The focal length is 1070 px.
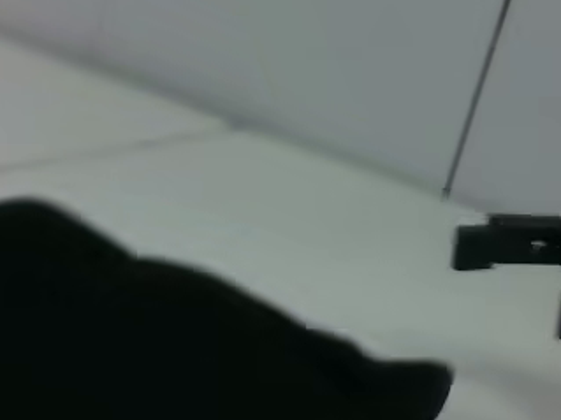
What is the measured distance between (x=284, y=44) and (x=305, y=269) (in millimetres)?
357

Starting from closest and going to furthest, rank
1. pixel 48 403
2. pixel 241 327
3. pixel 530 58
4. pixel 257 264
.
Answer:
1. pixel 48 403
2. pixel 241 327
3. pixel 257 264
4. pixel 530 58

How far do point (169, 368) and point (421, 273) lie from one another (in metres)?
0.28

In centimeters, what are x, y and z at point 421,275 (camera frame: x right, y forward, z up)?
(8.9, 68.2, -4.1)

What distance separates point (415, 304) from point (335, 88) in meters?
0.35

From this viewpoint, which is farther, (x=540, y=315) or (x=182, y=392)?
(x=540, y=315)

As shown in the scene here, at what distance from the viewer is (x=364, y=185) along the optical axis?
87.5cm

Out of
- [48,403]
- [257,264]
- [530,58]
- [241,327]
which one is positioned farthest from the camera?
[530,58]

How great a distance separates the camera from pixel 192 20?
0.97m

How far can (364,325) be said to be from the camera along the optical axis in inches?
22.49

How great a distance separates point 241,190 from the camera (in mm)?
762

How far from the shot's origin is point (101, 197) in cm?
66.6

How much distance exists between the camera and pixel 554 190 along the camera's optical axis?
34.69 inches

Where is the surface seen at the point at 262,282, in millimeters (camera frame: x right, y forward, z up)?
(-10, 596, -40)

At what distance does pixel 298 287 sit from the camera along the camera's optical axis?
0.60 metres

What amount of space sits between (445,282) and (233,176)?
0.624 feet

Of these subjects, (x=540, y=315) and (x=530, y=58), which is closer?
(x=540, y=315)

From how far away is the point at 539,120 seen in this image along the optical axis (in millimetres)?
877

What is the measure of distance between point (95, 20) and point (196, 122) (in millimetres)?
165

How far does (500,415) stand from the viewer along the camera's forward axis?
508 millimetres

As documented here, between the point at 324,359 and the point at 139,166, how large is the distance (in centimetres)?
30.7

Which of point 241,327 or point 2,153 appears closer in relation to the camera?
point 241,327

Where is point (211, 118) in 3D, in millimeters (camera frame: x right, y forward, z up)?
(-62, 957, 82)
